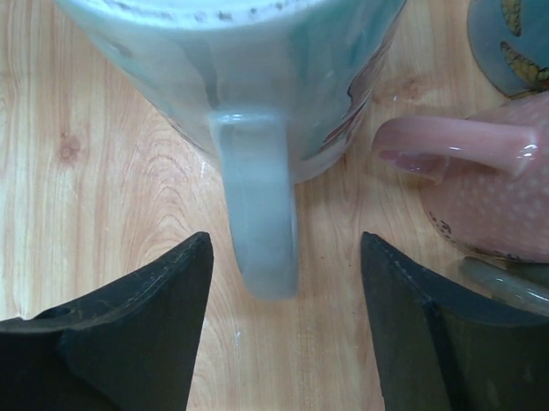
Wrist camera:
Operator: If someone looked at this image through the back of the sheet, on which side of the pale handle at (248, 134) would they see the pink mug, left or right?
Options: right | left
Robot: left
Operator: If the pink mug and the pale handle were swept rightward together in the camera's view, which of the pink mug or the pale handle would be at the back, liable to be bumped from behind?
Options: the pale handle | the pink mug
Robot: the pale handle
